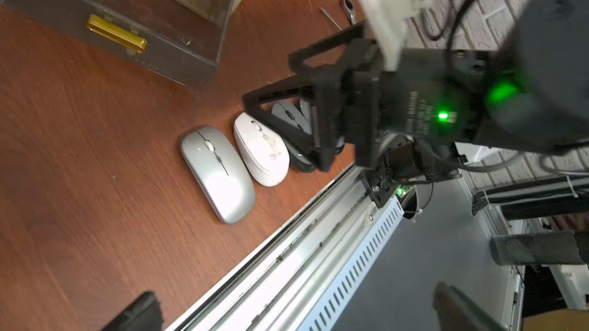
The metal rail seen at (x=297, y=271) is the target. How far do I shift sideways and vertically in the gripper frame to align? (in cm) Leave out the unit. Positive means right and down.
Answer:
[-0.6, 23.3]
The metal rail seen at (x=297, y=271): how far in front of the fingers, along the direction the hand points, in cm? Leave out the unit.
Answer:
19.9
